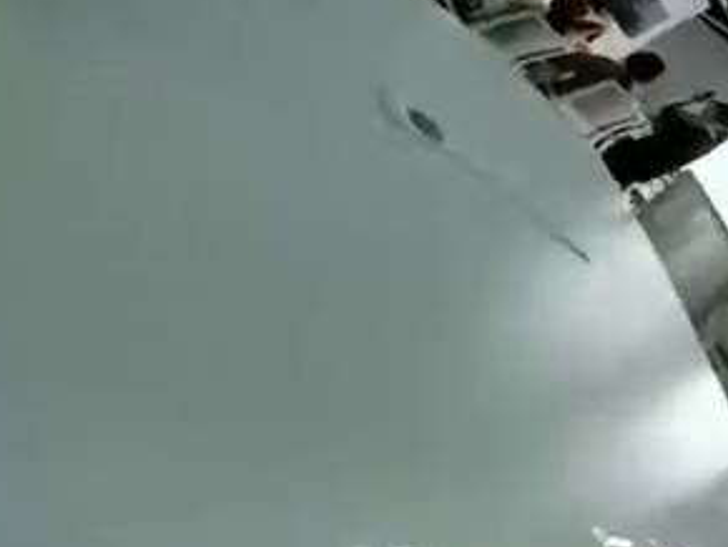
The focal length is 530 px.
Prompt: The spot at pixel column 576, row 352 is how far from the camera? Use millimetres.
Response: 373

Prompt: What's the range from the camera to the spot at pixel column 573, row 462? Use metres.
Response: 0.277

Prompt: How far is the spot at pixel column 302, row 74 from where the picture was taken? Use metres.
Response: 0.343

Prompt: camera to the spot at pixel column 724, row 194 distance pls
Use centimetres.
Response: 431.8

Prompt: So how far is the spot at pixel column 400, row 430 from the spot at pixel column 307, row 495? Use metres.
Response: 0.057

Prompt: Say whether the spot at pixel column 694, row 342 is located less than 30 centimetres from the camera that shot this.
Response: No

